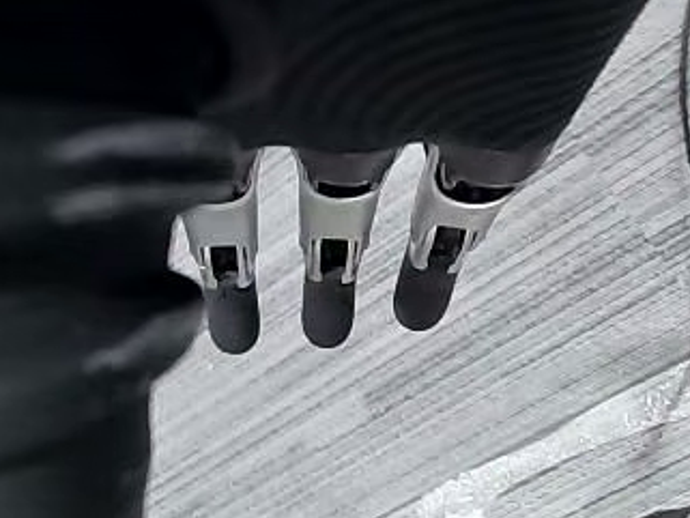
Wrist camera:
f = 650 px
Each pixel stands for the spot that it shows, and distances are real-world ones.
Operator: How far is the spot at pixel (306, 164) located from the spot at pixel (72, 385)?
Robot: The distance of the spot at pixel (306, 164) from the spot at pixel (72, 385) is about 7.9 centimetres.
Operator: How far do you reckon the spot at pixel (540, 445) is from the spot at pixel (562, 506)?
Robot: Measured in 3D, the distance from the spot at pixel (540, 445) to the spot at pixel (562, 506) is 5.2 centimetres.
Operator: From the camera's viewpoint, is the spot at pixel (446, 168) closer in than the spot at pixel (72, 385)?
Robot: no
